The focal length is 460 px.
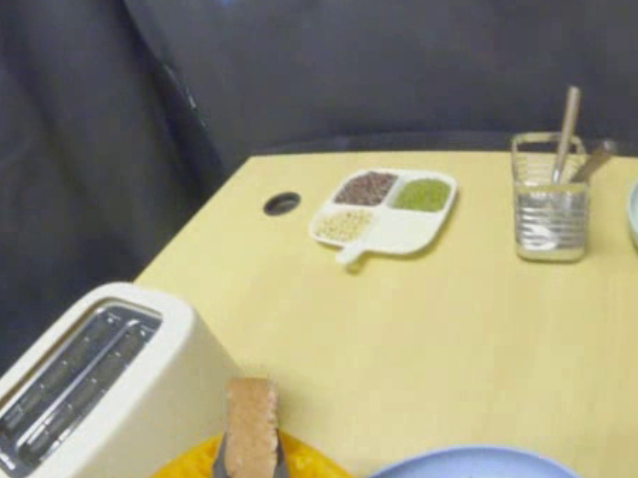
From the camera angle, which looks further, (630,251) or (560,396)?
(630,251)

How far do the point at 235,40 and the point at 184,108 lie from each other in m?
0.186

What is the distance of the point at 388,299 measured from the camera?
1.414 feet

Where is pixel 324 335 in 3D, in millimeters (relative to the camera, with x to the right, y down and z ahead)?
(6, 100, 411)

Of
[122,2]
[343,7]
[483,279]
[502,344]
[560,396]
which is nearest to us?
[560,396]

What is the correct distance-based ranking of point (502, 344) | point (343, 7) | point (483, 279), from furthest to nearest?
point (343, 7) > point (483, 279) > point (502, 344)

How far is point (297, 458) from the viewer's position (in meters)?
0.117

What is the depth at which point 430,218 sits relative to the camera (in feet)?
1.618

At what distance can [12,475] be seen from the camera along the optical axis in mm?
161

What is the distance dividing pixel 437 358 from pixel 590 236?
0.742 feet

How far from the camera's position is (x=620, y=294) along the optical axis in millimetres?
358

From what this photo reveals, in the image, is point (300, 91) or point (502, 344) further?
point (300, 91)

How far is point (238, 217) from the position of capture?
0.623m

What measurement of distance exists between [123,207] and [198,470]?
72.2 centimetres

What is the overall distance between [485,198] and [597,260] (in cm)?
16.5

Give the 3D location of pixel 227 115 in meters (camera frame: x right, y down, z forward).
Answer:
(-0.156, -0.250, 0.774)

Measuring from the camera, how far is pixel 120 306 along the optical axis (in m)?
0.282

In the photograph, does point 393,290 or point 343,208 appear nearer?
point 393,290

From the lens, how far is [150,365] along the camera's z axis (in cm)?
22.4

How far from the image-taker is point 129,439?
0.675 ft

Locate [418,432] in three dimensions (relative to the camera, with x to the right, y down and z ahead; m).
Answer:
(0.077, 0.160, 0.309)

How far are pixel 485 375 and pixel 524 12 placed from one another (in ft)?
1.614

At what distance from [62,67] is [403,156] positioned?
55.7cm
